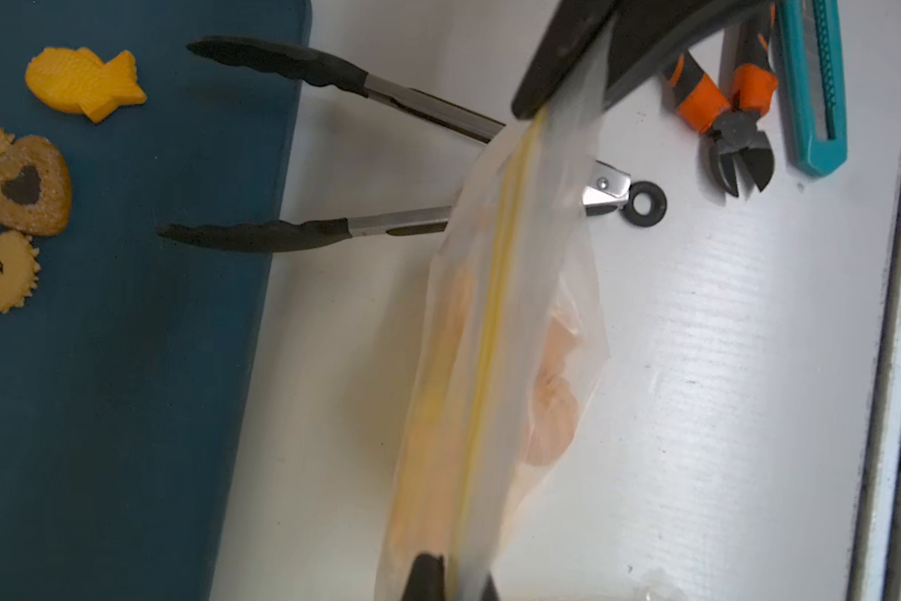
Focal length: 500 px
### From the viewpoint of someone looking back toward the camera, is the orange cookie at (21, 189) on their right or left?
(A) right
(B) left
A

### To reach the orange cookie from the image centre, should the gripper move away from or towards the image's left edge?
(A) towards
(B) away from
A

